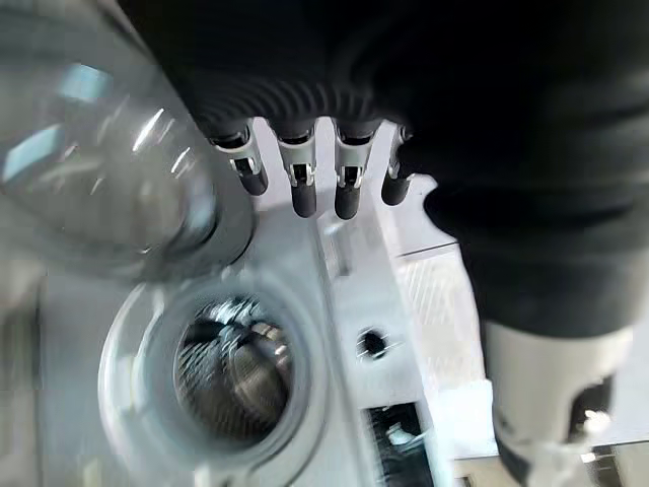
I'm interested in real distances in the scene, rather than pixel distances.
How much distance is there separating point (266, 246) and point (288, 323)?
13.2 centimetres

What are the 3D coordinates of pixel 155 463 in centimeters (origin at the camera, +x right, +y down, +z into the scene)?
(-28.2, 32.3, 51.1)

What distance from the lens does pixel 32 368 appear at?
575 millimetres

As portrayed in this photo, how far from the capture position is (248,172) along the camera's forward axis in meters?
0.160

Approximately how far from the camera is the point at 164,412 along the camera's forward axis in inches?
21.89

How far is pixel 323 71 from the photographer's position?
7.1 centimetres

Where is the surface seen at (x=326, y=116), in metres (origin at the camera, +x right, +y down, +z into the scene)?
(-0.002, -0.040, 0.087)

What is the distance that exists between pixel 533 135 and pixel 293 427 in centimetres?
49.9

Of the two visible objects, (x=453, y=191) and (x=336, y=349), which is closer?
(x=453, y=191)

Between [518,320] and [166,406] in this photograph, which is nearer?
[518,320]

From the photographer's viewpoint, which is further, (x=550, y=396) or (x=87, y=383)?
(x=87, y=383)

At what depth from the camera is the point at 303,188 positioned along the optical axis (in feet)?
0.562

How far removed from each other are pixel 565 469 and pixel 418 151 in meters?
0.096

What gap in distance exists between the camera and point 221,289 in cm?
54.8

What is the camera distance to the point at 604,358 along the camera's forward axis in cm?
6.8

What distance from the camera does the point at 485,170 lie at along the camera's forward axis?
6.0 cm

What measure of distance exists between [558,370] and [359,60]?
81 mm

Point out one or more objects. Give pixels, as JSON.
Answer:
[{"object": "washer door", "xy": [96, 172]}]
